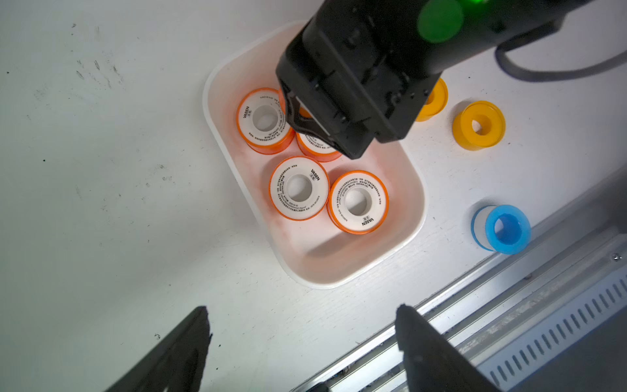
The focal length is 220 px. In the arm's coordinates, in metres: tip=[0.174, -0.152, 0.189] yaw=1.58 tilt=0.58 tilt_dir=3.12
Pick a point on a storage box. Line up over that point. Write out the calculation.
Storage box: pixel (321, 251)
Where the gripper would land: (307, 253)
Error right in the image ≈ 0.017 m
Error up in the image ≈ 0.003 m
Image right, in the arm's axes = (cos(yaw), sin(yaw)) = (cos(1.58), sin(1.58)) = (-0.009, 1.000)
Image up, in the arm's axes = (-sin(yaw), cos(yaw)) = (-1.000, -0.009)
Move = error right × image right + error up × image up = 0.017 × (-0.009, 1.000) + 0.003 × (-1.000, -0.009) = (-0.003, 0.017) m
Target = tip + move = (0.174, -0.152) + (-0.003, 0.017) = (0.171, -0.135) m
Length of the move = √((-0.003)² + 0.017²) = 0.017 m
Already lined up (within 0.02 m)? 0.017 < 0.02, so yes
